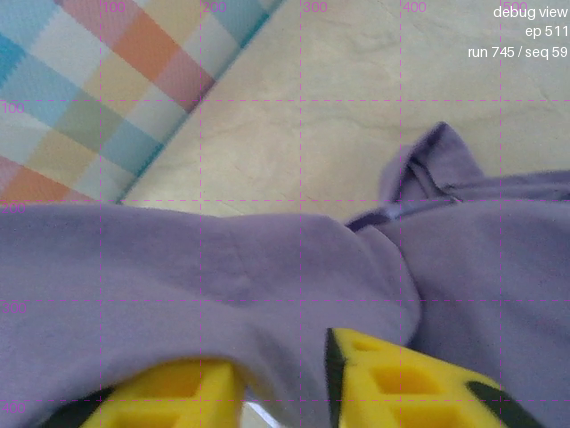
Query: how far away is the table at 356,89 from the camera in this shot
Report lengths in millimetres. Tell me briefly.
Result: Approximately 437 mm.
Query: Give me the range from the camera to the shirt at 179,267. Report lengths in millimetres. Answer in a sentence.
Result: It's roughly 111 mm from the lens.
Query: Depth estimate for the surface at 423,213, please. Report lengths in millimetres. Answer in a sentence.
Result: I'd estimate 251 mm.
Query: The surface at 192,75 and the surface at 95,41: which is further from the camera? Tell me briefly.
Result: the surface at 192,75
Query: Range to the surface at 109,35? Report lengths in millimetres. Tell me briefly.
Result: Depth: 591 mm.
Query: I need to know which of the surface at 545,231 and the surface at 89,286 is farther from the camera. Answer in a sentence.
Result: The surface at 545,231 is further.
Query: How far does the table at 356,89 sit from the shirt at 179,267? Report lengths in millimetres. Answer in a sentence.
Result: I get 391 mm.
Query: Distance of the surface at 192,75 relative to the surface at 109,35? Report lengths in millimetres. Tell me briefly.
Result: Estimated: 159 mm.
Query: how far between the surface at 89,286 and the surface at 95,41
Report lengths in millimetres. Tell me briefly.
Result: 650 mm or so.
